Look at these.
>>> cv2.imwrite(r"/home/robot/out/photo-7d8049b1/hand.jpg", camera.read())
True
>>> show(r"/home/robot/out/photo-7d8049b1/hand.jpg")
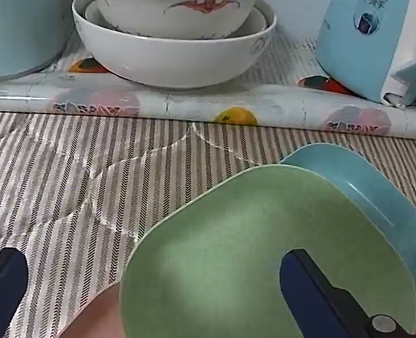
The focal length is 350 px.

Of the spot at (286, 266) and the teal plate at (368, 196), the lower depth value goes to the spot at (286, 266).
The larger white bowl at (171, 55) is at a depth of 24.5 cm.
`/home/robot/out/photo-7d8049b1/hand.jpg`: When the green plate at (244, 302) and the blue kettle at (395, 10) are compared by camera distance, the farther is the blue kettle.
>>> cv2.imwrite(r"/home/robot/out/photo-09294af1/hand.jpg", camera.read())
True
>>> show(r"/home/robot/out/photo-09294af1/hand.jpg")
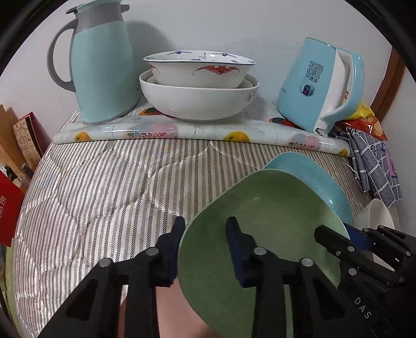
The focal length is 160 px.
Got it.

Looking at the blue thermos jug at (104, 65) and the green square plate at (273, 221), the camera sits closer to the green square plate.
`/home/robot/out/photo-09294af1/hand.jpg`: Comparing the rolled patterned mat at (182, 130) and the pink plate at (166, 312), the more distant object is the rolled patterned mat.
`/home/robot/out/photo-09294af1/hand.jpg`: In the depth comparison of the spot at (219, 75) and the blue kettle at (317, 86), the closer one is the spot at (219, 75).
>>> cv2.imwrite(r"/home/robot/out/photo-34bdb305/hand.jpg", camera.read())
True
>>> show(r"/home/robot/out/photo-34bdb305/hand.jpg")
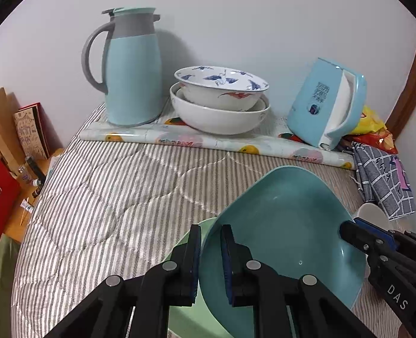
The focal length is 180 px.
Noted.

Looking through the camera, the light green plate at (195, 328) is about 13.1 cm away.
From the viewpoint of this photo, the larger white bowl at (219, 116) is 27.4 cm away.
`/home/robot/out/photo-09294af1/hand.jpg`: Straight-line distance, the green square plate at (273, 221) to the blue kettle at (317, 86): 25.9 cm.
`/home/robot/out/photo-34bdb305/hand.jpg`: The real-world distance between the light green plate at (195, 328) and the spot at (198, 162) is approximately 23.9 cm.
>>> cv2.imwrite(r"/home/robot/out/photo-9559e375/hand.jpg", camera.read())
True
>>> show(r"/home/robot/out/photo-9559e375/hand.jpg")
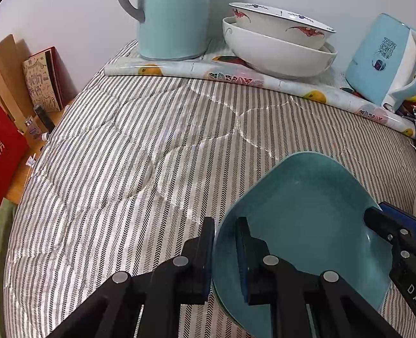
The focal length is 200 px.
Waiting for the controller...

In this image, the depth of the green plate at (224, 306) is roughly 9.3 cm.
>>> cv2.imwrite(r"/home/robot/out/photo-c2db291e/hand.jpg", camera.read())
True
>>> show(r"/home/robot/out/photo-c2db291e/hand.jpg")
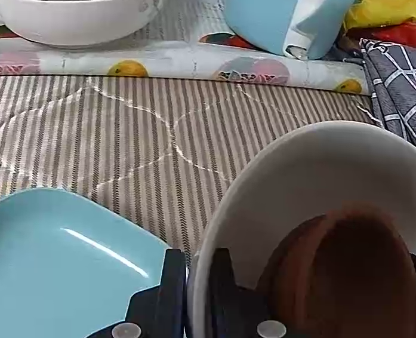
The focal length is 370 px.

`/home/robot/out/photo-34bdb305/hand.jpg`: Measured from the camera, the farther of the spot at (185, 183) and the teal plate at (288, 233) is the spot at (185, 183).
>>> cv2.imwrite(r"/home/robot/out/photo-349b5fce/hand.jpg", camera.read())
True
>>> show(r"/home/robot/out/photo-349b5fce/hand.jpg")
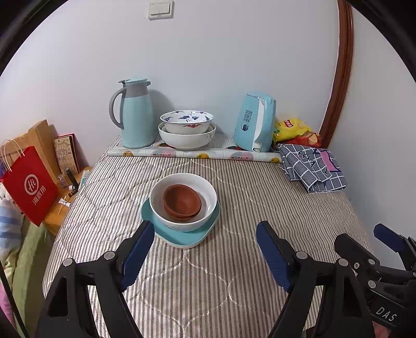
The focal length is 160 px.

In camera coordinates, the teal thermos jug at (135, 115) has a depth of 44.7 cm.
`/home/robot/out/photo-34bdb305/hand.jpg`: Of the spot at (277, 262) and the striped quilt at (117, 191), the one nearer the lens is the spot at (277, 262).
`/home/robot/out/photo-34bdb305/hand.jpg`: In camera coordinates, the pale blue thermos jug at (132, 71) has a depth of 27.2 cm.
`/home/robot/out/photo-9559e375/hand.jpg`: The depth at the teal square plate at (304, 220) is 13.5 cm.
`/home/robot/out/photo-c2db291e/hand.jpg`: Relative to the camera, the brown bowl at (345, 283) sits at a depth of 13.3 cm.
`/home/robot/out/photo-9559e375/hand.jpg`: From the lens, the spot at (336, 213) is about 13.5 cm away.
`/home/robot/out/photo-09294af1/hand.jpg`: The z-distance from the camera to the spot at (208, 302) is 8.2 cm.
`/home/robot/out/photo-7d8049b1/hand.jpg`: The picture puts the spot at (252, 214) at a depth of 19.4 cm.
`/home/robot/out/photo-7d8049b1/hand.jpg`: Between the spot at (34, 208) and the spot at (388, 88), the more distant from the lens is the spot at (388, 88).
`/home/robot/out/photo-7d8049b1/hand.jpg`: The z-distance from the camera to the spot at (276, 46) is 41.0 cm.
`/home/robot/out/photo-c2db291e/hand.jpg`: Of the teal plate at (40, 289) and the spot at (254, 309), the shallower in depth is the spot at (254, 309).
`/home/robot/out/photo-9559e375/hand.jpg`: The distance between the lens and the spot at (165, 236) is 15.2 cm.
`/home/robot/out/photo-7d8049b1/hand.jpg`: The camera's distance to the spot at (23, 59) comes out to 29.7 cm.
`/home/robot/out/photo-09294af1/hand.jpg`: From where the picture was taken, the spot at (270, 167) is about 17.9 cm away.
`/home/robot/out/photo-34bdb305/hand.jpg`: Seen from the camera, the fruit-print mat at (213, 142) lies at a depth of 31.2 cm.
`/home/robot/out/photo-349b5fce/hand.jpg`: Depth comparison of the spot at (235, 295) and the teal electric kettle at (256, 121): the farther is the teal electric kettle at (256, 121).
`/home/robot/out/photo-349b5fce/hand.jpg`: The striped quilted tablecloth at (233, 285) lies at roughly 23.4 cm from the camera.
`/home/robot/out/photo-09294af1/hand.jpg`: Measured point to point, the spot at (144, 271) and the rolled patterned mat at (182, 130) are 18.4 cm apart.
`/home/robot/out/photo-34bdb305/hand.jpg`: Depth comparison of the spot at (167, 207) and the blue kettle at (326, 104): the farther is the blue kettle at (326, 104).
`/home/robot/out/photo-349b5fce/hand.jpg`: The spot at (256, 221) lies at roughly 34.4 cm from the camera.
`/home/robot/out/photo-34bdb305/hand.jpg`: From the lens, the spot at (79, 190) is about 23.8 cm away.
